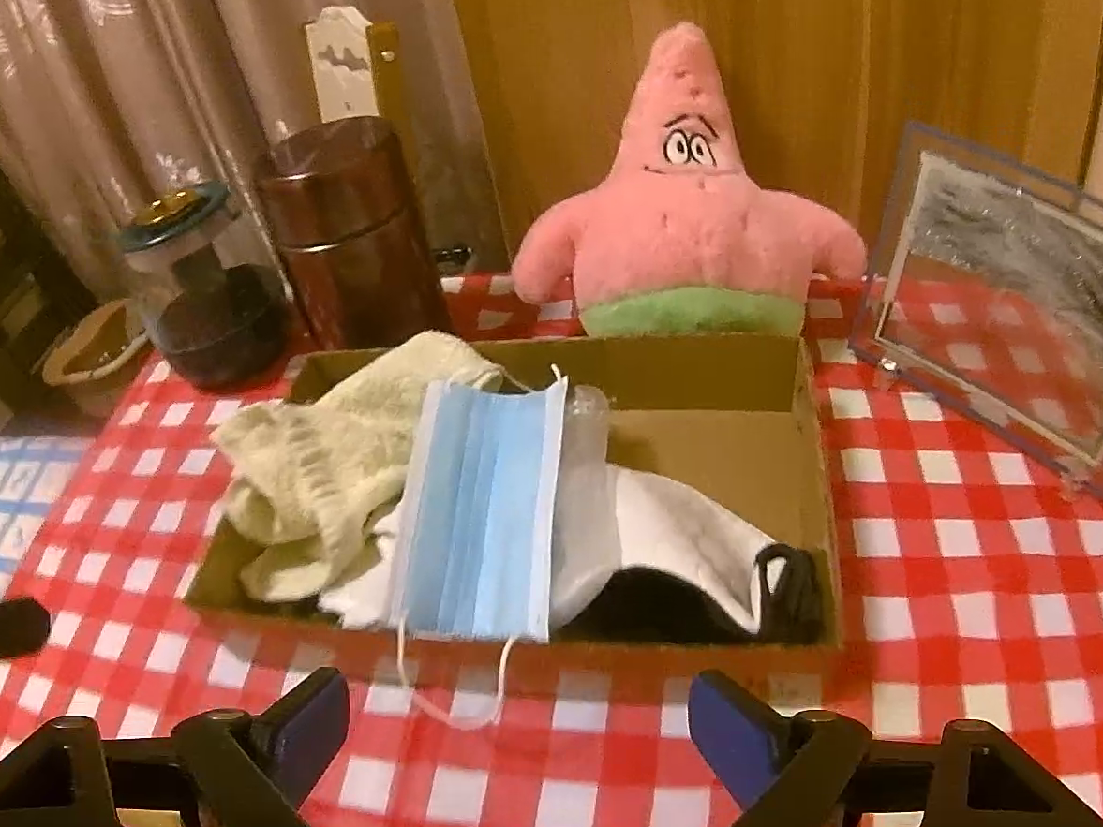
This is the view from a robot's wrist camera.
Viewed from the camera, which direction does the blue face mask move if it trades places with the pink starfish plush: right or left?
Right.
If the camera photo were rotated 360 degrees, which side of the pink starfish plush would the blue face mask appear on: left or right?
Left.
